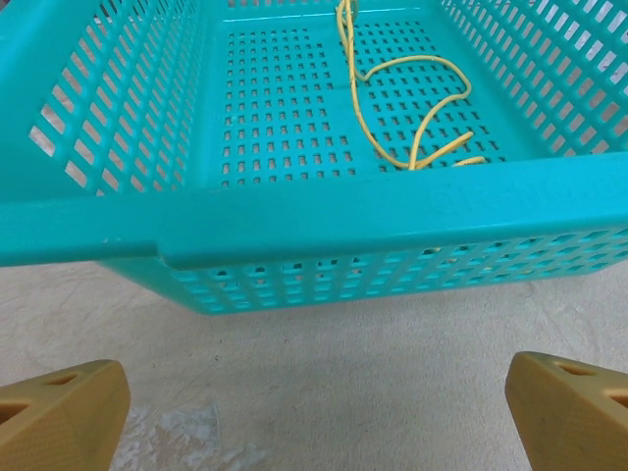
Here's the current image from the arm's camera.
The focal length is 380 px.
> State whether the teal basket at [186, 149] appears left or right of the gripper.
Left
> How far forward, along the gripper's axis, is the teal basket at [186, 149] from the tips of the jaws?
14.3 cm
